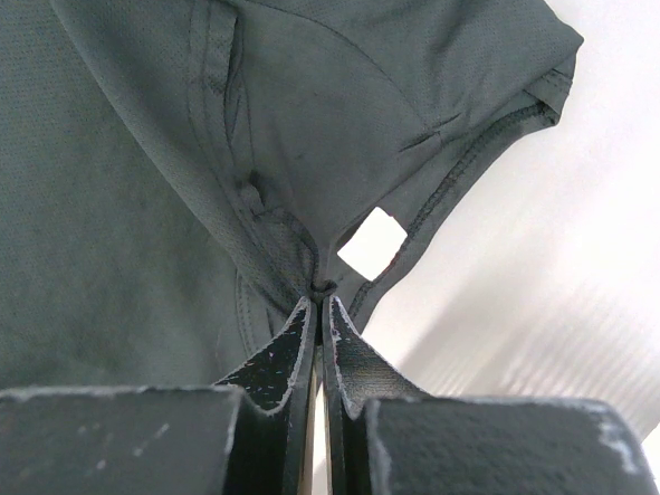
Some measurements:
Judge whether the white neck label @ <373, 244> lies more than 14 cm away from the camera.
Yes

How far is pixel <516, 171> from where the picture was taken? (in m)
It's roughly 0.223 m from the lens.

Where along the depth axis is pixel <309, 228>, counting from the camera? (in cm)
Pixel <309, 228> sits about 19.7 cm away.

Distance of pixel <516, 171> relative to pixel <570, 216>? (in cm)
approx 4.7 cm

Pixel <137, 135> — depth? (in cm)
Approximately 16.3 cm.

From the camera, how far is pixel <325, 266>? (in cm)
Depth: 20.1 cm.

